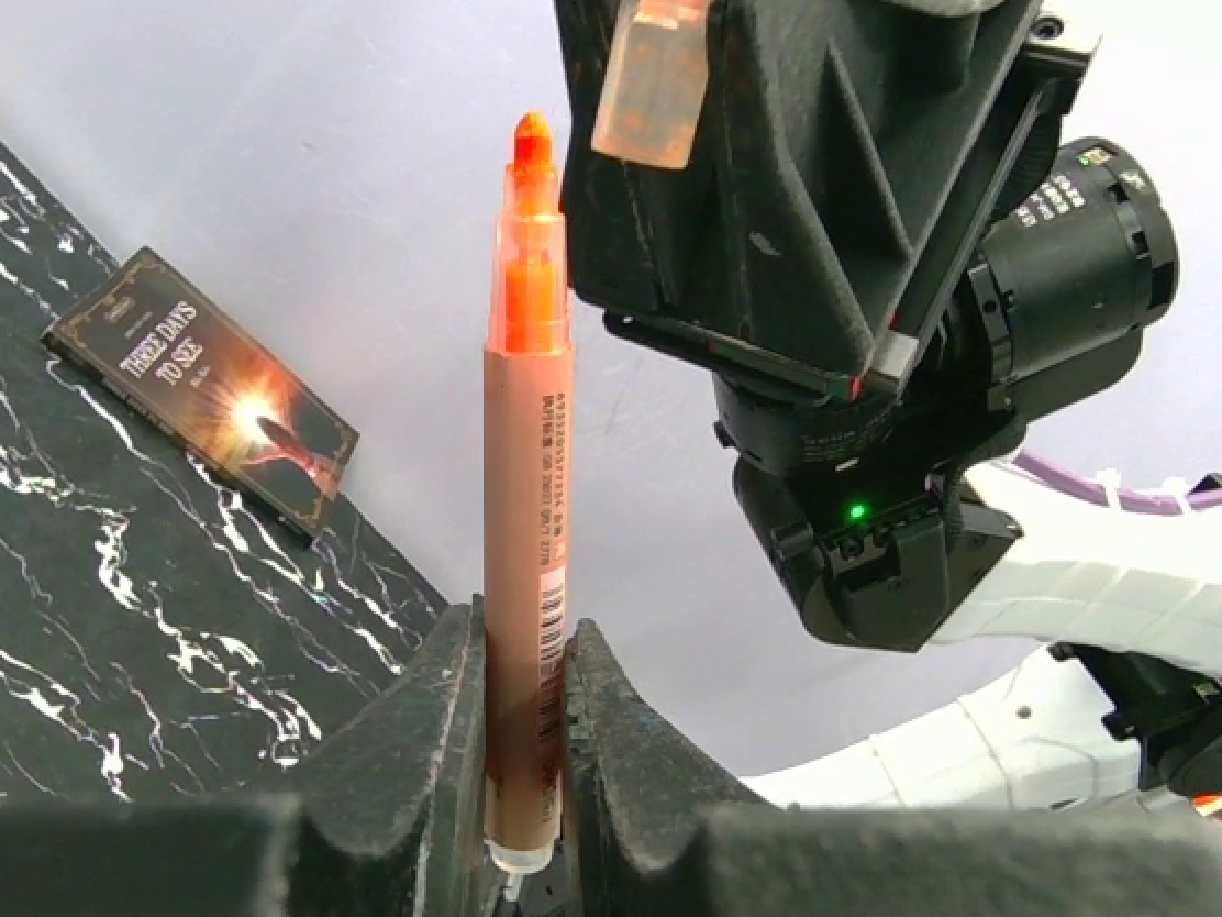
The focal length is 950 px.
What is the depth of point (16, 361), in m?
0.537
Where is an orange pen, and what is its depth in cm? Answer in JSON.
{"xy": [530, 344], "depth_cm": 10.8}
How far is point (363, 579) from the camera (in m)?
0.667
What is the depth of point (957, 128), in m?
0.171
